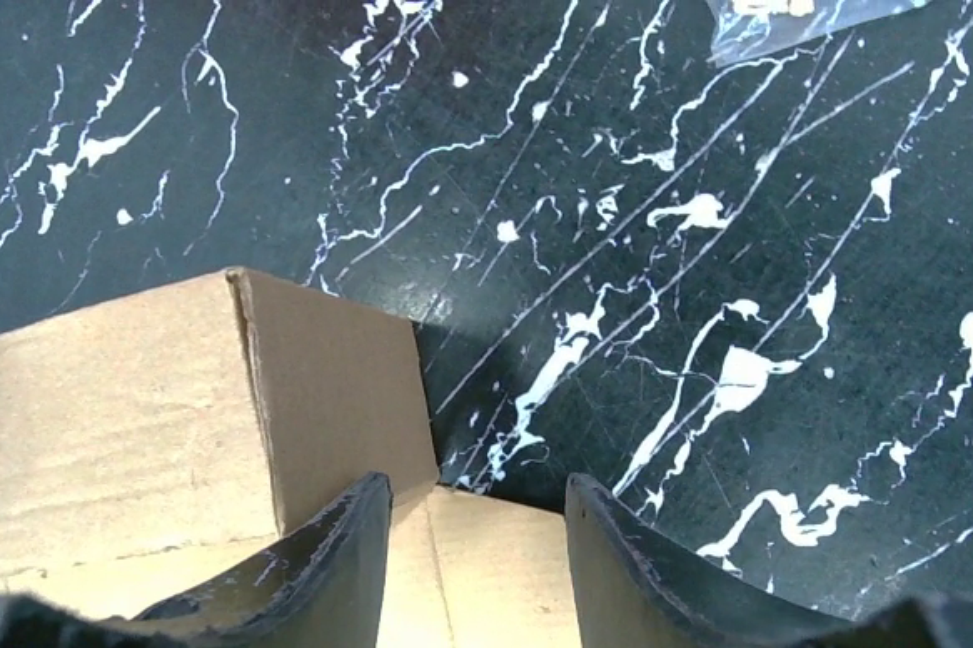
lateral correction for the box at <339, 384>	left
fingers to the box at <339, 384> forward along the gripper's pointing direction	1.8cm
